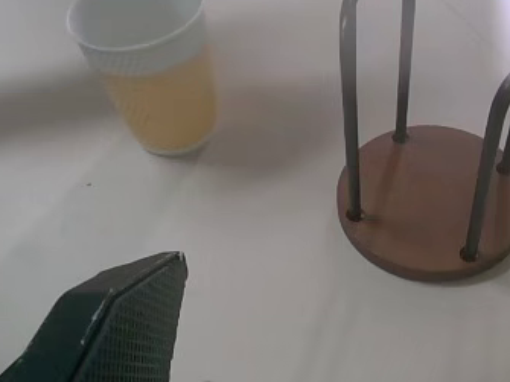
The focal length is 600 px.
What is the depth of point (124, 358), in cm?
7.5
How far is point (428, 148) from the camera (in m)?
0.356
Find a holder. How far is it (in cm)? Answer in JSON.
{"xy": [416, 226], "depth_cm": 32.0}
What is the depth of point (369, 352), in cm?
28.2
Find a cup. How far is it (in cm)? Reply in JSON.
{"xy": [136, 25], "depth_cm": 37.1}
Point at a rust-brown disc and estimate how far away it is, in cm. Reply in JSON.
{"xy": [420, 180], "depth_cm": 34.0}
